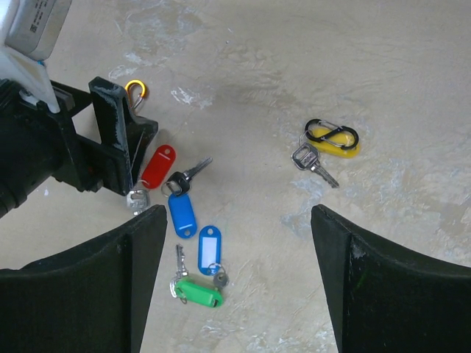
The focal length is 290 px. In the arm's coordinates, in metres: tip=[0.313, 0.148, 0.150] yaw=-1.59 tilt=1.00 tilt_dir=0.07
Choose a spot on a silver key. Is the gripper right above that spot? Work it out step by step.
Silver key: at (313, 162)
Spot straight below the gripper: (257, 210)
Gap right in the picture ≈ 0.054 m
Gap up in the picture ≈ 0.045 m
Picture right, in the arm's axes = (cos(yaw), sin(yaw)) = (cos(-1.59), sin(-1.59)) = (-0.019, -1.000)
Picture up, in the arm's axes = (-sin(yaw), cos(yaw)) = (1.000, -0.019)
Move = gap right × picture right + gap up × picture up = 0.054 × (-0.019, -1.000) + 0.045 × (1.000, -0.019) = (0.044, -0.055) m
Target = tip + move = (0.313, 0.148) + (0.044, -0.055) = (0.357, 0.093) m
Distance to move = √(0.044² + (-0.055)²) = 0.070 m
Lined up (within 0.02 m)? 0.070 ≥ 0.02, so no
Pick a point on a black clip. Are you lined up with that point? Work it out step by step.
Black clip: at (335, 140)
Spot straight below the gripper: (257, 210)
Gap right in the picture ≈ 0.076 m
Gap up in the picture ≈ 0.065 m
Picture right, in the arm's axes = (cos(yaw), sin(yaw)) = (cos(-1.59), sin(-1.59)) = (-0.019, -1.000)
Picture up, in the arm's axes = (-sin(yaw), cos(yaw)) = (1.000, -0.019)
Move = gap right × picture right + gap up × picture up = 0.076 × (-0.019, -1.000) + 0.065 × (1.000, -0.019) = (0.064, -0.077) m
Target = tip + move = (0.313, 0.148) + (0.064, -0.077) = (0.377, 0.071) m
Distance to move = √(0.064² + (-0.077)²) = 0.100 m
Lined up (within 0.02 m)? 0.100 ≥ 0.02, so no
